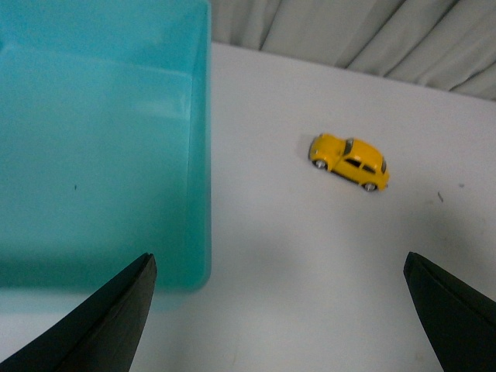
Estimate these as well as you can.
Tell me the along-axis distance from the gripper's tips to the toy @ (350, 158). Roughly is fine. Write numbers in words.
Answer: twenty-six centimetres
my fingertips and the teal bin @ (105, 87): how far apart? Roughly is fine. Write numbers in words.
Answer: thirty-four centimetres
Horizontally speaking, is the toy @ (350, 158) right of the tool tip? Return a boolean.
Answer: true
